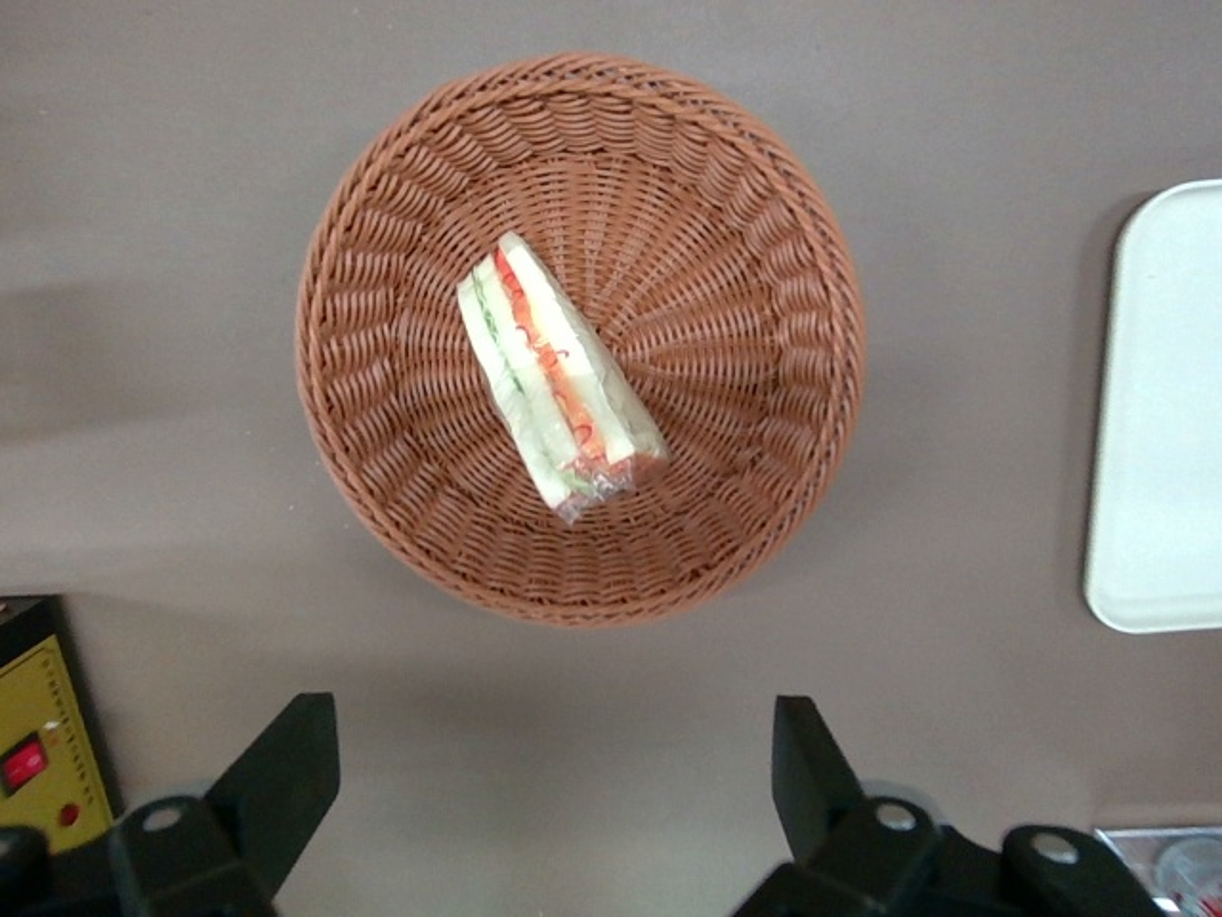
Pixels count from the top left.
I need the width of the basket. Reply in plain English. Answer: The real width of the basket is roughly 0.287m.
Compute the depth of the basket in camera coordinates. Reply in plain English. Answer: The picture puts the basket at a depth of 0.378m.
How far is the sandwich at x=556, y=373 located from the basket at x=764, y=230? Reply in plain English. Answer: The straight-line distance between the sandwich and the basket is 0.136m.
